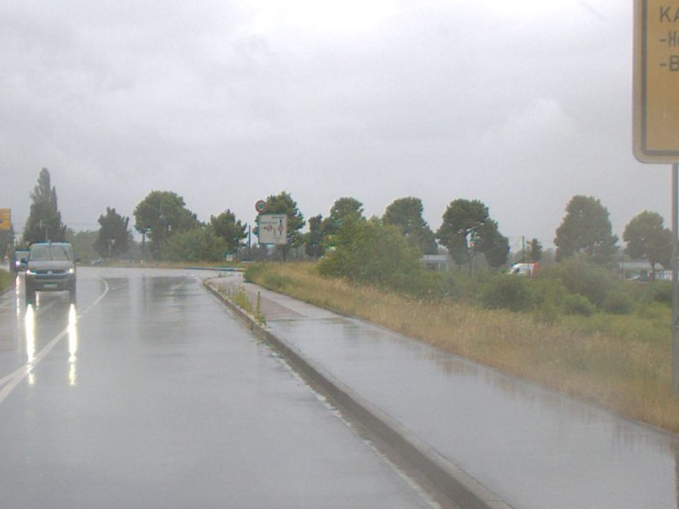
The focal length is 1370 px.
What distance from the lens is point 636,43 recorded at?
1348cm

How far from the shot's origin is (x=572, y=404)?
13.6m

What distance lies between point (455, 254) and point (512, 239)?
1.87 feet

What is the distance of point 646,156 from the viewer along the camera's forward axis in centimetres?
1337

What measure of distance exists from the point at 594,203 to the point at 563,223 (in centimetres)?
34

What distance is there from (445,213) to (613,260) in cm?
166

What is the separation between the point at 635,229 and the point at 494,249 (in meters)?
1.34

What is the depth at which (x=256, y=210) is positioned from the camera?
71.4m

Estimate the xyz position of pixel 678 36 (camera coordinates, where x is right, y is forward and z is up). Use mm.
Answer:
(3190, 13412, 1971)

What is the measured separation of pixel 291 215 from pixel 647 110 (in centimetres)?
5835

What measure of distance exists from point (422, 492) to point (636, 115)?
578 centimetres

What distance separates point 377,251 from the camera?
60.3 m

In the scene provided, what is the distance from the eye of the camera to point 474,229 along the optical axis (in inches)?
540

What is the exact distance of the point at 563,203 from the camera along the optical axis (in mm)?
13732

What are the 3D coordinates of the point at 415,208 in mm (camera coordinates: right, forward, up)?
(748, 13838, 433)

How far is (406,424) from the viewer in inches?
439

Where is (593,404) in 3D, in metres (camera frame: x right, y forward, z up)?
(2.42, 13.53, -1.38)

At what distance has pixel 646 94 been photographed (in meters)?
13.4
